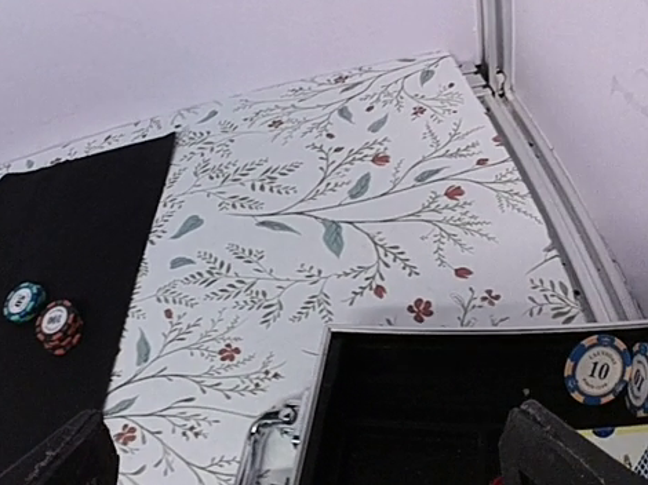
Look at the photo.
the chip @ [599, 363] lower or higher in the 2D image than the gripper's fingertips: higher
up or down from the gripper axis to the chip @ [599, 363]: down
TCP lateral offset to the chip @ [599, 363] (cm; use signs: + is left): -15.5
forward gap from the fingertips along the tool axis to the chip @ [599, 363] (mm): 84
